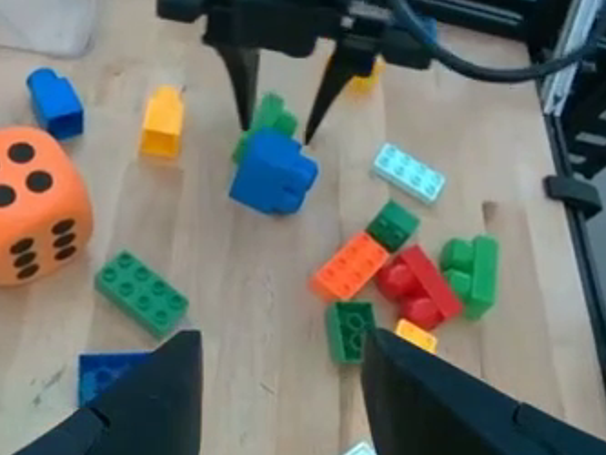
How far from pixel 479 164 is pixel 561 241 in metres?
0.10

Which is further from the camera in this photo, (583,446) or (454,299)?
(454,299)

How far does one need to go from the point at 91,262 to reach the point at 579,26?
56.8cm

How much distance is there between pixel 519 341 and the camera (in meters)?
0.51

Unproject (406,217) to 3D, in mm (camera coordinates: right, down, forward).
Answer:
(83, -8, 502)

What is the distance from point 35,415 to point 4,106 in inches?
10.44

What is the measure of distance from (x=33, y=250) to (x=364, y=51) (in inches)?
9.75

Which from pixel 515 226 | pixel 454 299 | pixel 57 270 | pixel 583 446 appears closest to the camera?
pixel 583 446

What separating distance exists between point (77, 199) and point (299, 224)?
19.8cm

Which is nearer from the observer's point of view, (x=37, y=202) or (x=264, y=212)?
(x=37, y=202)

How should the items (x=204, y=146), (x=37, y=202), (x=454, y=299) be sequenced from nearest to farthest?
(x=37, y=202)
(x=454, y=299)
(x=204, y=146)

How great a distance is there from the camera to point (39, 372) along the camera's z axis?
374 mm

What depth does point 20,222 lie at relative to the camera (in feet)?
1.13

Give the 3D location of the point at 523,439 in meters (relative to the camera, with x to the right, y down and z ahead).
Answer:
(0.024, 0.023, 0.067)

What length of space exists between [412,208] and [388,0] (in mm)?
219

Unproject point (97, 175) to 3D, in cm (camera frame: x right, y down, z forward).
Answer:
(-16.9, -4.3, 46.8)

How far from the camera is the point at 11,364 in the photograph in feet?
1.22

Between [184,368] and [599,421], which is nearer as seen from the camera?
[184,368]

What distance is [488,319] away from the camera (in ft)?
1.69

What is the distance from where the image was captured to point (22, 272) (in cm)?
38.3

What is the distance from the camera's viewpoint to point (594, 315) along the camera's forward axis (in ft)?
1.81

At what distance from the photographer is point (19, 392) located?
0.36m

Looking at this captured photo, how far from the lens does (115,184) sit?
469 millimetres
